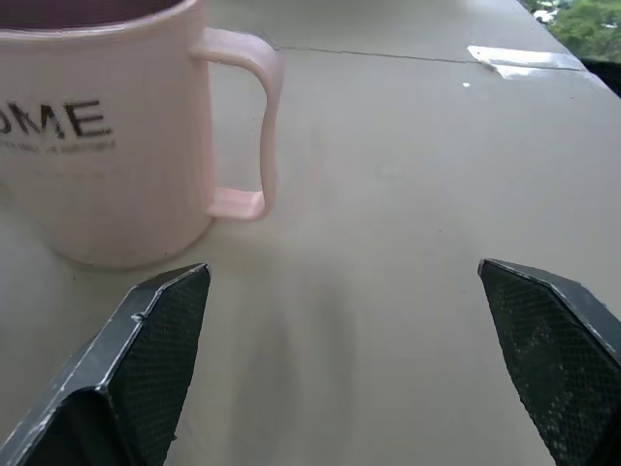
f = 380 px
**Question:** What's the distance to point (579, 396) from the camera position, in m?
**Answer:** around 0.064 meters

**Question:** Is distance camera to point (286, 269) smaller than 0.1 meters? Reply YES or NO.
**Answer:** NO

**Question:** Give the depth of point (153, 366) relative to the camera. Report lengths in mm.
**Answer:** around 68 millimeters

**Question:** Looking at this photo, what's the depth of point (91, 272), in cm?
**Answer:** around 15.4 centimeters

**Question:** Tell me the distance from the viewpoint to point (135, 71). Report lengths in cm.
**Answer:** around 10.5 centimeters

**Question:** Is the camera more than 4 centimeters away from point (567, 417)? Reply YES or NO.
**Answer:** YES

